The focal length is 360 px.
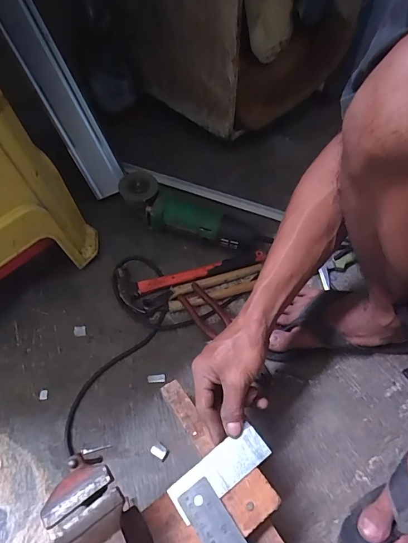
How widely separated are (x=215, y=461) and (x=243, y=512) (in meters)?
0.054

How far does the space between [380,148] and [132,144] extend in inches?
24.44

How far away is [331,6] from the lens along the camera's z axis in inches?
32.89

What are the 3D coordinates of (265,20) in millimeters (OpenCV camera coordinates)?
(128, -520, 752)

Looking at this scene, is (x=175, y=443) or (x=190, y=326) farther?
(x=190, y=326)

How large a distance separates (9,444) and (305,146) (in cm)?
83.4

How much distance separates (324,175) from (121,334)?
388 millimetres

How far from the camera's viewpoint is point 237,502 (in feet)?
1.243

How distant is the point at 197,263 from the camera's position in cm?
66.9

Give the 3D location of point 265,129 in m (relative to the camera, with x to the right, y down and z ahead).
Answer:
(0.139, -0.325, 0.828)

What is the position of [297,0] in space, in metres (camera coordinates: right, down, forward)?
(0.217, -0.629, 0.841)

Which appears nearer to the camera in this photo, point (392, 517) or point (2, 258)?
point (392, 517)

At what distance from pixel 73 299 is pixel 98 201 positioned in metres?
0.211

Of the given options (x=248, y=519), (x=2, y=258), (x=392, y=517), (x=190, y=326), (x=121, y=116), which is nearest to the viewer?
(x=248, y=519)

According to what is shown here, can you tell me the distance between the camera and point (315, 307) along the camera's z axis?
575 millimetres

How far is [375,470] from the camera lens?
1.626 ft

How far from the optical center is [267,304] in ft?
1.379

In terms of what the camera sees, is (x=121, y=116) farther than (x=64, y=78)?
Yes

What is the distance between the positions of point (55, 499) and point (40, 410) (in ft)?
0.783

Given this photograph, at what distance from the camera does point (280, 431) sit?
51.7 cm

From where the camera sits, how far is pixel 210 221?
0.673 metres

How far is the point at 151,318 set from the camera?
0.602m

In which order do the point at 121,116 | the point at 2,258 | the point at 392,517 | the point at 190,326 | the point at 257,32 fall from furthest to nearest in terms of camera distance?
1. the point at 121,116
2. the point at 257,32
3. the point at 190,326
4. the point at 2,258
5. the point at 392,517
